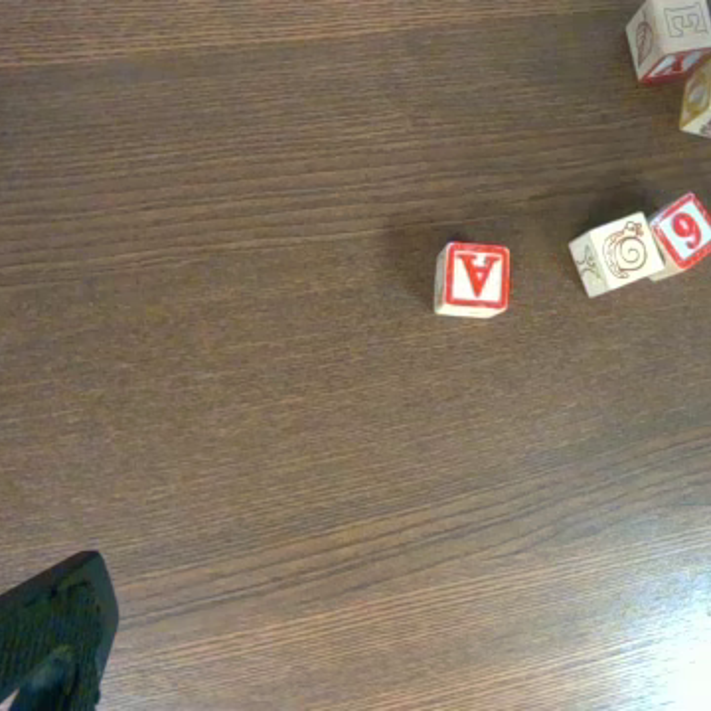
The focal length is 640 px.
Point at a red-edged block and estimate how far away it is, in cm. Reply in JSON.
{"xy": [473, 267], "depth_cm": 29.4}
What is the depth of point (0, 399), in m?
0.29
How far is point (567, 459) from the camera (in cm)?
32.8
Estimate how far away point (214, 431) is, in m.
0.30
